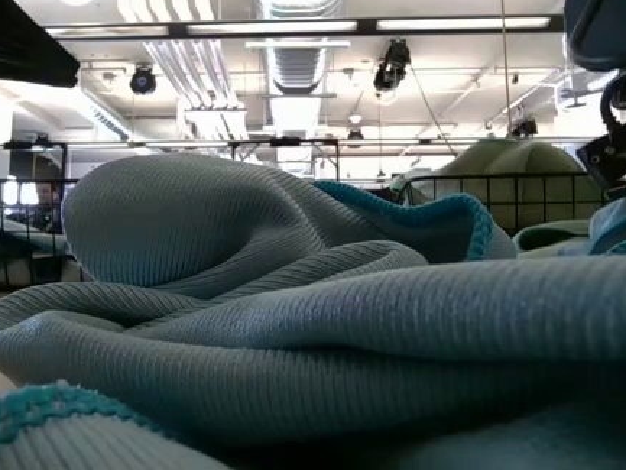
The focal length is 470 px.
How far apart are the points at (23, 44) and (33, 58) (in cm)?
1.1
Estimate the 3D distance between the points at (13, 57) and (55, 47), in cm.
2.9
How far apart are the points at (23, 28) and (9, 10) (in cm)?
1.3
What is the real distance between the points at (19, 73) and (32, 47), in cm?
5.2
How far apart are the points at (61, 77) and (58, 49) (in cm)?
4.5
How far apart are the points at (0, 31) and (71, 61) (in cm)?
4.7
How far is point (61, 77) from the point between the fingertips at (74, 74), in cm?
2.0
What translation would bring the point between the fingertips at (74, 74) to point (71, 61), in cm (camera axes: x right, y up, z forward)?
0.7, 0.3, -2.2
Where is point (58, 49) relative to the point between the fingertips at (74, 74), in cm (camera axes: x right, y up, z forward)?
0.1, 0.9, -2.9
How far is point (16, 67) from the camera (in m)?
0.369
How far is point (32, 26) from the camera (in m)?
0.326
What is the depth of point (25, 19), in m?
0.322
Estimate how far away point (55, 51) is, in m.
0.337
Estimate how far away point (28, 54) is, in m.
0.327
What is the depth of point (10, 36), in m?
0.321
